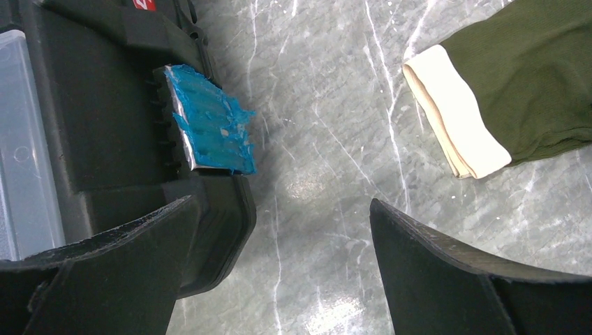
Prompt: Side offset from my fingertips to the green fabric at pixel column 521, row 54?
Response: right: 21.3 centimeters

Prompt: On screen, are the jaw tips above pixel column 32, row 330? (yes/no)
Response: yes

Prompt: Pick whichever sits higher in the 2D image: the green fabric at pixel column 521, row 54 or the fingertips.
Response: the green fabric at pixel column 521, row 54

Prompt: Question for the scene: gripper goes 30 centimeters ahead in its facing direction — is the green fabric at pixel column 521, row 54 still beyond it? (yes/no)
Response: no

